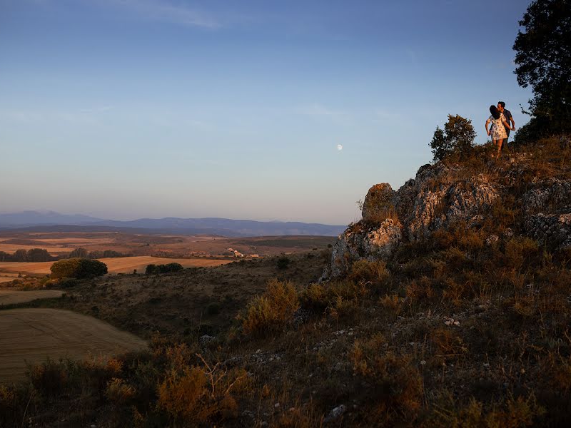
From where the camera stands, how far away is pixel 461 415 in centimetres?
371

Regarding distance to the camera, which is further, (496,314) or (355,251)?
(355,251)

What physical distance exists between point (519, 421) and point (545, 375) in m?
1.25

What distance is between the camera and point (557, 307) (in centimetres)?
605

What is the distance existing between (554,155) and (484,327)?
1241 cm

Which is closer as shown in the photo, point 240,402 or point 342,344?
point 240,402

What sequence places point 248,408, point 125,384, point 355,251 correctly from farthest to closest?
point 355,251
point 125,384
point 248,408

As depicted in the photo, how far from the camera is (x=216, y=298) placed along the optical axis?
2823 centimetres

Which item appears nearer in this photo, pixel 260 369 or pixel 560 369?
pixel 560 369

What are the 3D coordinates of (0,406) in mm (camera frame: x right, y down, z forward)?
(-5508, 3728, 6197)

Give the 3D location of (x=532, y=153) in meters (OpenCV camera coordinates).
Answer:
(10.70, -2.61, 14.58)

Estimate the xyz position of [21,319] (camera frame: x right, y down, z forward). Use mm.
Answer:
(-20367, 8129, 24821)

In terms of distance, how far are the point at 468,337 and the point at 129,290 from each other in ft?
110

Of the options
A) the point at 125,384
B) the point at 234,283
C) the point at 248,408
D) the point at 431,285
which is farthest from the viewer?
the point at 234,283

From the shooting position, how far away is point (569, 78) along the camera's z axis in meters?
17.4

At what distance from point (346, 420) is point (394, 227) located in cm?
947

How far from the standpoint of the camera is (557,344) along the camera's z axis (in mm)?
4986

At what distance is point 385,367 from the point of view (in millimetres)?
4939

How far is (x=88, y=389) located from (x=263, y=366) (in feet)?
12.2

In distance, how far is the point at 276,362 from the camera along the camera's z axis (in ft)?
21.8

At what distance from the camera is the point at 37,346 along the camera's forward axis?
18.9 metres

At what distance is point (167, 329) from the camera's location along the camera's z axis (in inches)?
914

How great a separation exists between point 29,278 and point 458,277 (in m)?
63.4
